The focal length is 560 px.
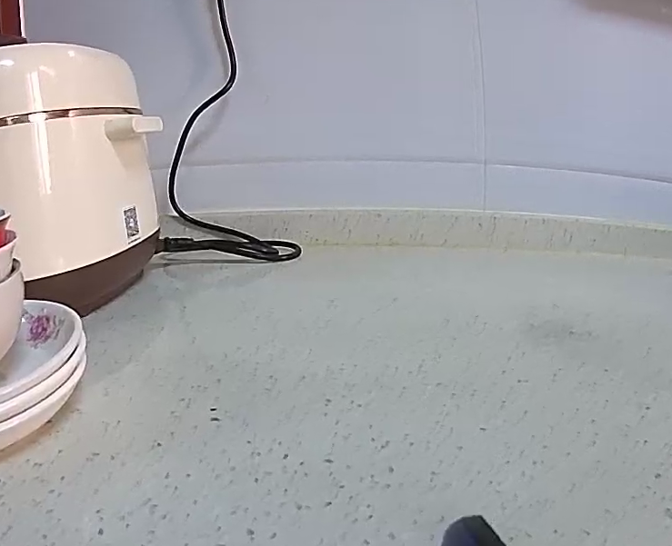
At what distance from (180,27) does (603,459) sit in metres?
0.603

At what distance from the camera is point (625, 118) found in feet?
2.149

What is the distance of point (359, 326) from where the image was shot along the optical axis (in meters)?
0.397

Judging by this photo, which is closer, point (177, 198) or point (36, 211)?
point (36, 211)

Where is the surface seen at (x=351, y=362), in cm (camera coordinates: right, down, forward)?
(1.0, 5.4, 33.6)

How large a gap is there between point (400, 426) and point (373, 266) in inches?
12.68

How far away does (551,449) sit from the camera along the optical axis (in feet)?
0.781

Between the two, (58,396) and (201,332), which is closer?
(58,396)

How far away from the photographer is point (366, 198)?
0.661 m

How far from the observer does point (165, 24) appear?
1.963 feet

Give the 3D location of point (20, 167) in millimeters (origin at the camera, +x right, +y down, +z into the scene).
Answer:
(-201, -76, 322)

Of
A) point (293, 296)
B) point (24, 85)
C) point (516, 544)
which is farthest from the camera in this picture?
point (293, 296)

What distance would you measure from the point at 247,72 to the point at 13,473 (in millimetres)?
525

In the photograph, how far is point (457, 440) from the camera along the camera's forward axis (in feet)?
0.817

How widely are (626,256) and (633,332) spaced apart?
0.344m

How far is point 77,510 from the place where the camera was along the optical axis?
18.8cm

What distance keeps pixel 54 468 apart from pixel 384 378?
0.183 m

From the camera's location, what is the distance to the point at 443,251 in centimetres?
65.0

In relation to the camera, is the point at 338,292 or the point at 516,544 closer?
the point at 516,544

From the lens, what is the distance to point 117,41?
59.6 cm

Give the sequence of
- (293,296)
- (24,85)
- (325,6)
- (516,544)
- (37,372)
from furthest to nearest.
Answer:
(325,6) > (293,296) > (24,85) > (37,372) > (516,544)

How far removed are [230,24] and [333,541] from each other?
58.4 cm

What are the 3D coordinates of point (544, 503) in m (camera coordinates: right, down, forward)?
(0.087, 0.086, 0.199)
